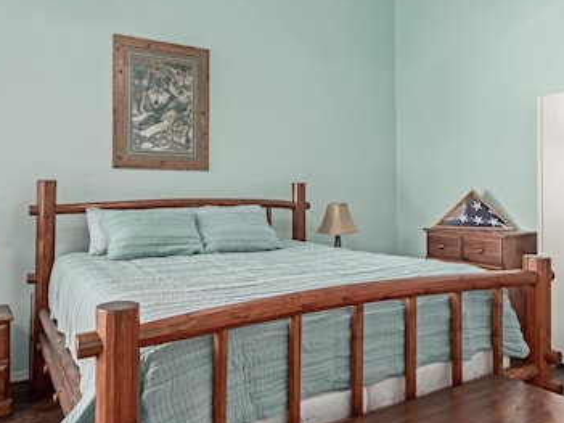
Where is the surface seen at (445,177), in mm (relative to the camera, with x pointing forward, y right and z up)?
(4703, 1483, 313)

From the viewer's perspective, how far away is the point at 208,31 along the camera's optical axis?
3968 mm

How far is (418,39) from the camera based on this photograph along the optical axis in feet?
16.1

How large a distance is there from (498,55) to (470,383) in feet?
10.2

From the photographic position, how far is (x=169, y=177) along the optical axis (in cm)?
384

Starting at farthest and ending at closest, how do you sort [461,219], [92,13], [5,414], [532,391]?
[461,219] > [92,13] > [5,414] > [532,391]

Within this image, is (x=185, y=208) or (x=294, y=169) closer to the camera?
(x=185, y=208)

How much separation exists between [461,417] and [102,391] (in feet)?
3.92

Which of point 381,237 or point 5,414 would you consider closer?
point 5,414

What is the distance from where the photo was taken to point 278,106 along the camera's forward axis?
437 centimetres

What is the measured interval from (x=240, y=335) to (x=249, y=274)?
0.86 metres

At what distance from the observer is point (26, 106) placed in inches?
129

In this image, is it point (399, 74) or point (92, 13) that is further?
point (399, 74)

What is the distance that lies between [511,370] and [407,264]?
680mm

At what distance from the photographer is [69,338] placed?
7.56 ft

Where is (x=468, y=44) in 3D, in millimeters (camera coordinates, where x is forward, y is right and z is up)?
(4471, 1616, 1460)

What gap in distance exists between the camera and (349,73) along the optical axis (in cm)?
480

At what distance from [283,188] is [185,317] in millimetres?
2992

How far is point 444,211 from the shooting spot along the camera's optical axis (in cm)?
473

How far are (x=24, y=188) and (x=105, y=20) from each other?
130 cm

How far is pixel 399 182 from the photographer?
5.16 metres

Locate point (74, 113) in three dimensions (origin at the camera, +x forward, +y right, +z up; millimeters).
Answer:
(3446, -1428, 677)

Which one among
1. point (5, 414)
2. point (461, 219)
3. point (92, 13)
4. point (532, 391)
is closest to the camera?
point (532, 391)
